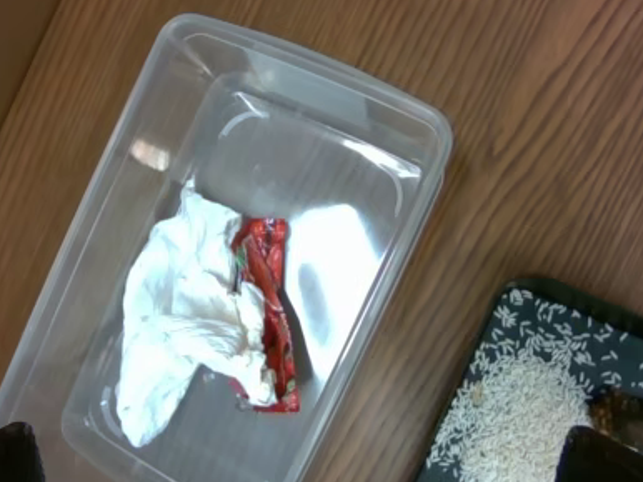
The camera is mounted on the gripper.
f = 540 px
**Moving forward 49 cm along where it's aimed, does the hand stay short of the red wrapper?**
no

**What is the lateral distance, with direction, from the gripper tips to the red wrapper? Measure in cm.**
2.9 cm to the left

